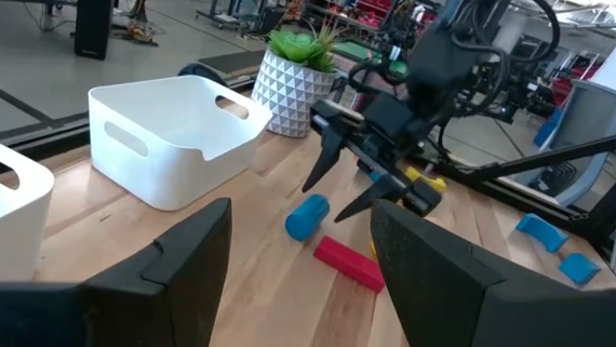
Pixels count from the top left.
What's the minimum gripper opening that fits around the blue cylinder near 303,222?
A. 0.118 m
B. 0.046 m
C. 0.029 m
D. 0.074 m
C

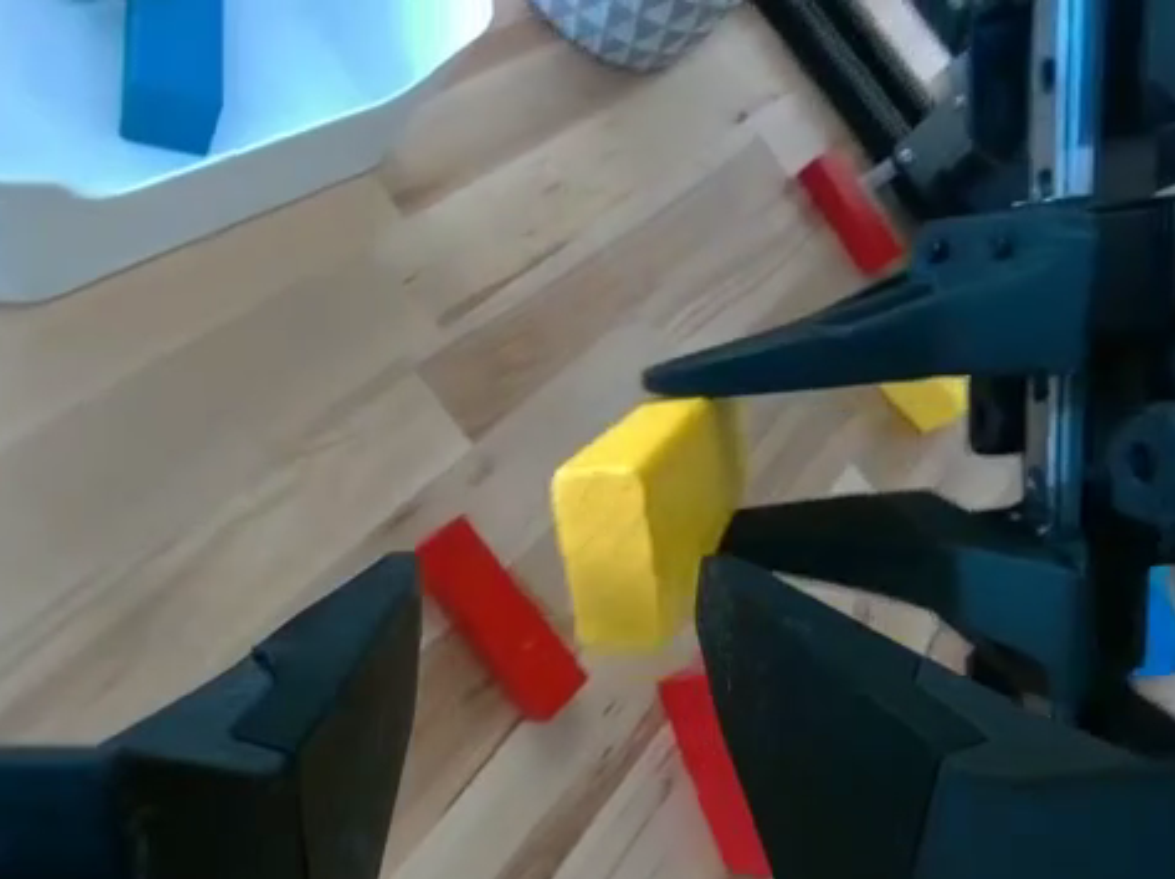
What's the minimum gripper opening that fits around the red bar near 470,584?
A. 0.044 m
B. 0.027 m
B

